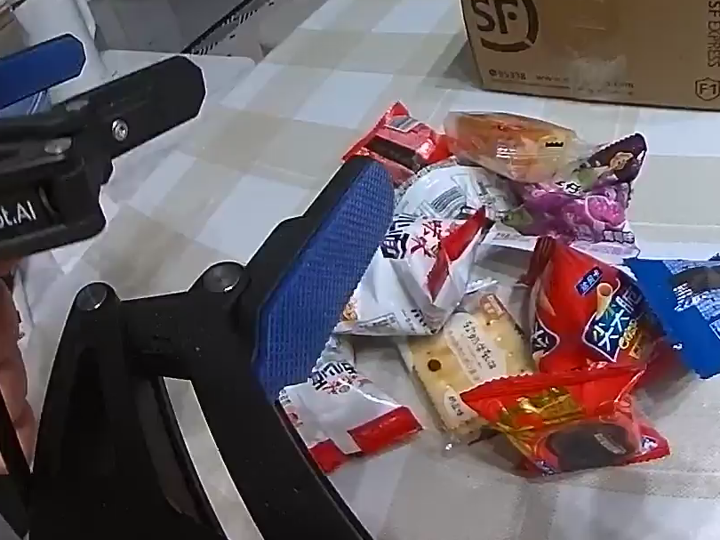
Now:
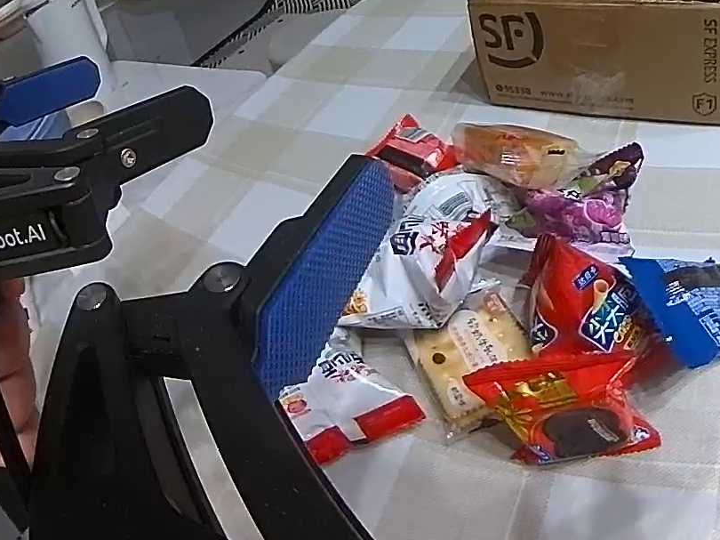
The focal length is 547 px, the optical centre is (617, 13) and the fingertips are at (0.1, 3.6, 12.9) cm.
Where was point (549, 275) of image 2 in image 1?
[550, 279]
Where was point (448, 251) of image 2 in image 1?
[441, 253]
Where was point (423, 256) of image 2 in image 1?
[415, 260]
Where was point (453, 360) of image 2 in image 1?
[450, 367]
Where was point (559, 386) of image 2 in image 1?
[563, 401]
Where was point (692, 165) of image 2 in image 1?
[697, 154]
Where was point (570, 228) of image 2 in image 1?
[570, 226]
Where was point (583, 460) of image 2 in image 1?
[589, 472]
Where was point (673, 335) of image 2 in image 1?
[682, 343]
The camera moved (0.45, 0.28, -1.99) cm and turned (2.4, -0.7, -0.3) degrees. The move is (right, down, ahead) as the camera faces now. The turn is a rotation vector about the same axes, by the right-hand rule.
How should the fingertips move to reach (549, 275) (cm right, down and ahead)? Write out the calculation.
Match in image 1: (550, 279)
Lens distortion: noticeable, but triangulation still works here
Corrected for the turn = (550, 279) rotated by (-2.4, 0.7, 0.3) degrees = (554, 307)
Disparity in y = 307 − 275 = 32 px
Pixels from centre = 307 − 13 = 294 px
Depth = (focal length × move down − pixels from centre × move ahead) / disparity = (547 × 0.28 − 294 × (-1.99)) / 32 = (153.16 − (-585.06)) / 32 = 738.22 / 32 = 23.1 cm
Right of the camera ≈ -3.1 cm
Down from the camera ≈ 12.1 cm
From the fingertips = (right, down, depth) − fingertips = (-3.1, 12.1, 23.1) − (0.1, 3.6, 12.9) = (-3.2, 8.5, 10.2) cm
If I closed now, would that point be between the fingertips? no
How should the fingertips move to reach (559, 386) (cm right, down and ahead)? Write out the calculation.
Match in image 1: (563, 401)
Lens distortion: too large to triangulate
Depth ≈ 18.0 cm
Right of the camera ≈ -2.3 cm
Down from the camera ≈ 14.8 cm
From the fingertips = (right, down, depth) − fingertips = (-2.3, 14.8, 18.0) − (0.1, 3.6, 12.9) = (-2.4, 11.2, 5.1) cm
If I closed now, would that point be between the fingertips? no
